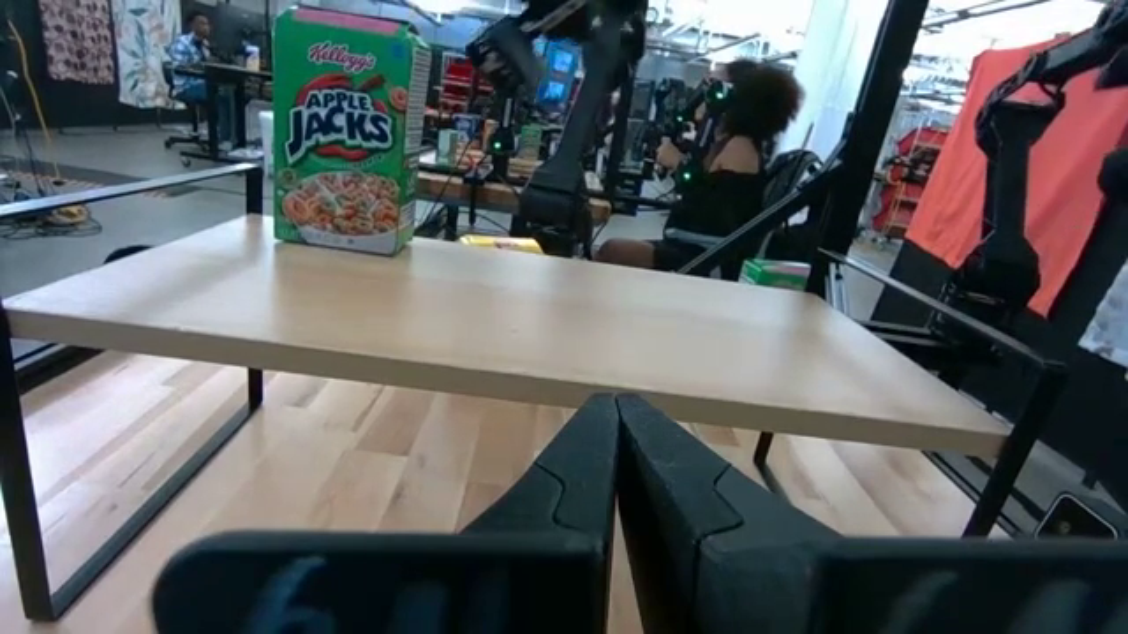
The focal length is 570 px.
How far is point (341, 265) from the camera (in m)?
0.31
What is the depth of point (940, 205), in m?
3.33
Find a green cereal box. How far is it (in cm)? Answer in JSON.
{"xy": [349, 58], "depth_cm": 25.8}
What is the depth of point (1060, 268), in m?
2.58
